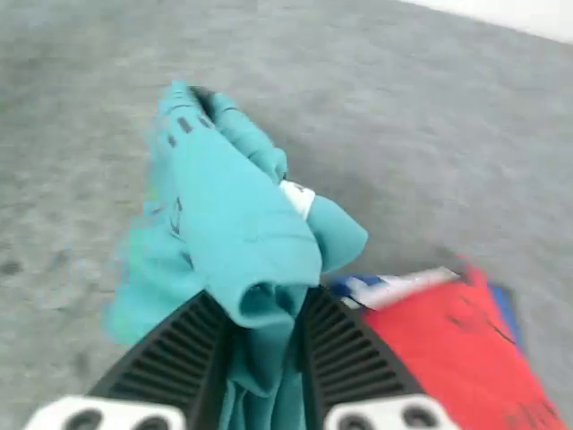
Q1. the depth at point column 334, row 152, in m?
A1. Roughly 0.325 m.

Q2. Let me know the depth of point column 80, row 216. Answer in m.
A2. 0.261 m, roughly.

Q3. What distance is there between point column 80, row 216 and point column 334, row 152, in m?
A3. About 0.189 m, straight-line.

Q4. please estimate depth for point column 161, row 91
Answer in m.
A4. Roughly 0.303 m from the viewpoint.

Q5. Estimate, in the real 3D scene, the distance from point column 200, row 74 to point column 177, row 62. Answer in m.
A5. It comes to 0.019 m.

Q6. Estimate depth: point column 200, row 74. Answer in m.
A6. I'd estimate 0.316 m.

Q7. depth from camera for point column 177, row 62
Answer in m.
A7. Around 0.314 m.

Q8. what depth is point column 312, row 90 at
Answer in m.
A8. Its depth is about 0.338 m.

